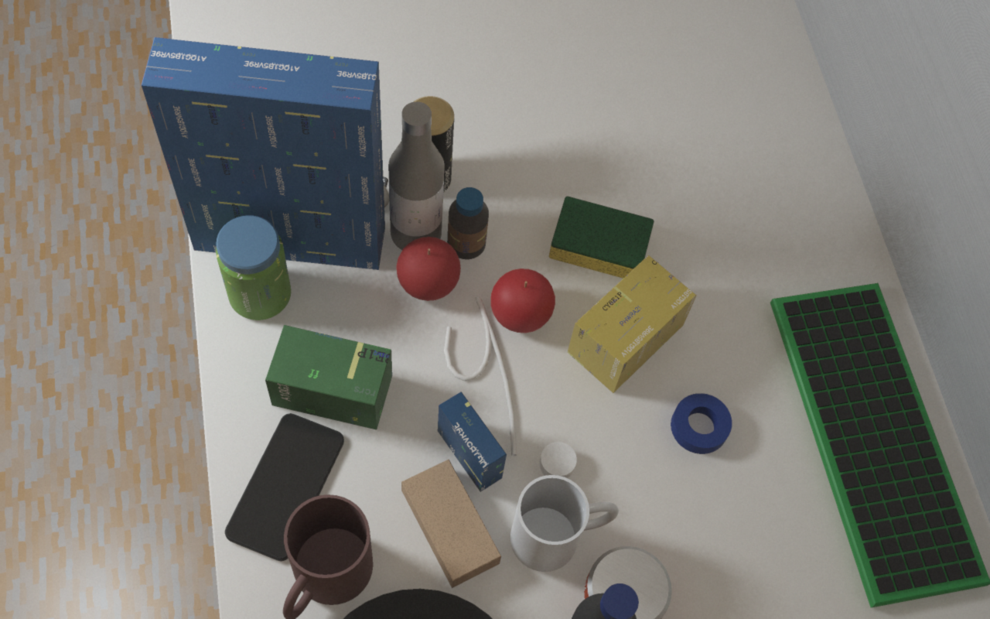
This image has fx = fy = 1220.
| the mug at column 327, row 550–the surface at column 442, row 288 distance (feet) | 1 |
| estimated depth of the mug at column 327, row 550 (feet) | 4 |
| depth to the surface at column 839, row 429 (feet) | 4 |
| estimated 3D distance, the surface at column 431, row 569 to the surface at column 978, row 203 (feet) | 2 |
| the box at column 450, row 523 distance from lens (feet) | 4 |
